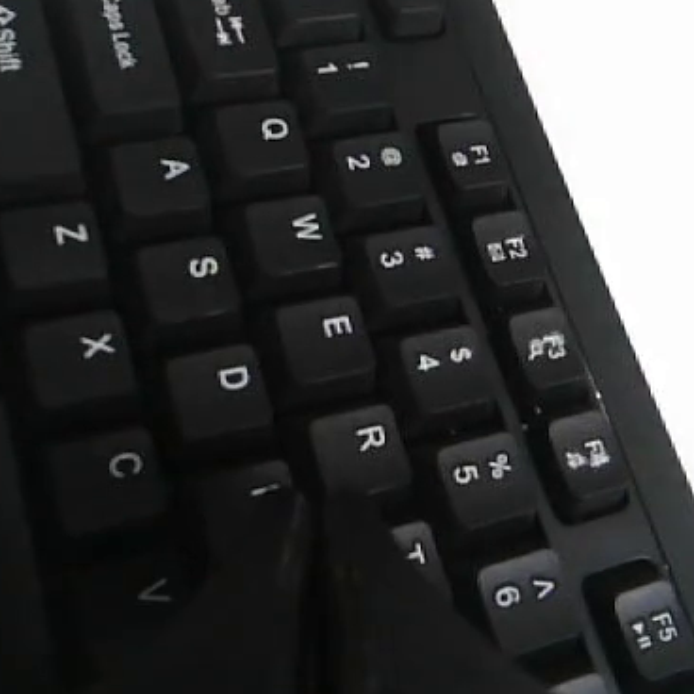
gripper centering move for the keyboard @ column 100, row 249 ... Left by 33 mm and up by 36 mm.
depth to the keyboard ... 146 mm.
